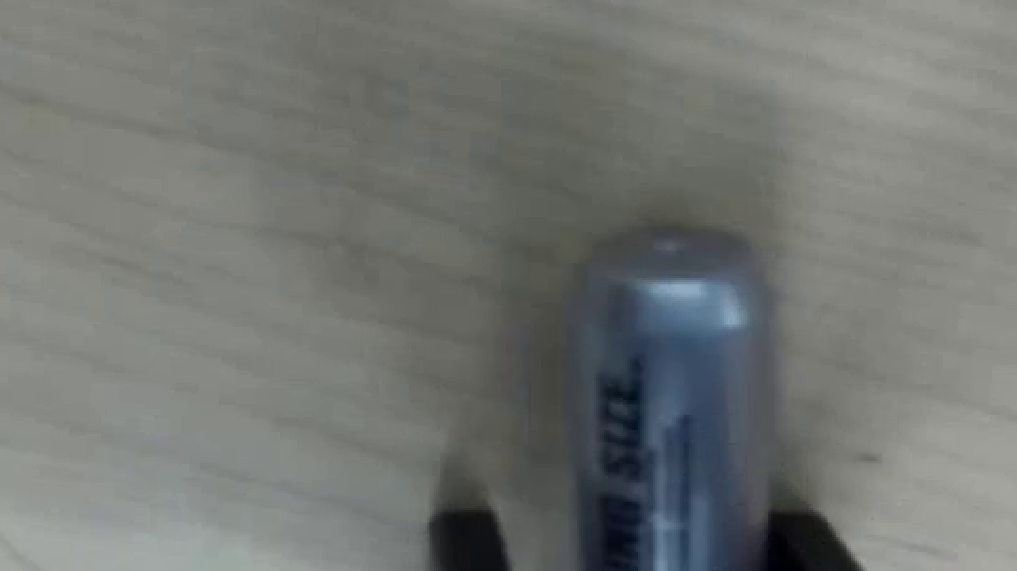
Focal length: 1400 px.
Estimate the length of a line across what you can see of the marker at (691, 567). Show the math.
Physical size ≈ 2.0 cm
Edges: (581, 570), (758, 566)
Size in the image = sqrt((758 - 581)^2 + (570 - 566)^2) = 177 px
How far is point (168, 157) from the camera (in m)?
0.15
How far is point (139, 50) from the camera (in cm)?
14.2
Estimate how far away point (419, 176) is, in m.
0.15
